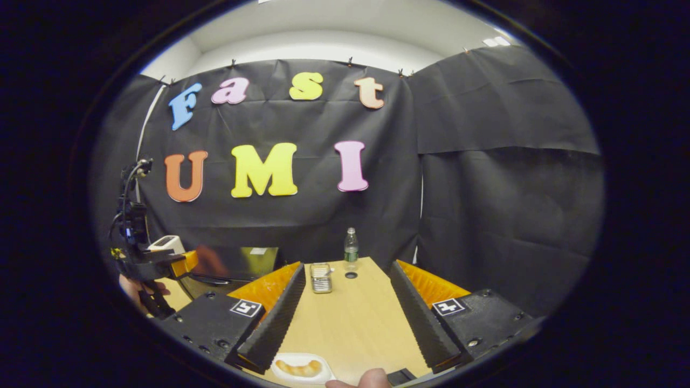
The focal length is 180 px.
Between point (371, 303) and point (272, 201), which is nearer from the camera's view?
point (371, 303)

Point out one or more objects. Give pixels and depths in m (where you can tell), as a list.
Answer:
- water bottle [350, 247]
- oven [237, 263]: 0.402 m
- white plate [299, 368]
- wire basket [322, 278]
- wooden table [356, 317]: 0.399 m

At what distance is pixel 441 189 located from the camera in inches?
33.92

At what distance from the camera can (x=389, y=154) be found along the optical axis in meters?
0.99

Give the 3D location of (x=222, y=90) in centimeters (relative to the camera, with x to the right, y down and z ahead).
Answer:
(-74.5, -73.6, 63.4)

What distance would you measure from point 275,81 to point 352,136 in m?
0.65

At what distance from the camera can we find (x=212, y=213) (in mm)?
716

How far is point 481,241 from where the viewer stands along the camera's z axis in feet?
1.95

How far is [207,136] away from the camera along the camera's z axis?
66.5cm

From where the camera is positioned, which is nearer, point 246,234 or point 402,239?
point 246,234

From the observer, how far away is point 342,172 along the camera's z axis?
93.3 cm

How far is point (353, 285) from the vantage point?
58.3 cm

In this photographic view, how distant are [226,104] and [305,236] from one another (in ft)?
3.27

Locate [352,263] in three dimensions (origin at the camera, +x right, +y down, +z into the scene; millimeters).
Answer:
(28, 325, 712)

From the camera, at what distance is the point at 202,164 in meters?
0.68

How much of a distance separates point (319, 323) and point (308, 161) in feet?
2.71

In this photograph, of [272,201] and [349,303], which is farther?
[272,201]

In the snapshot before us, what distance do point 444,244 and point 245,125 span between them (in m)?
1.32
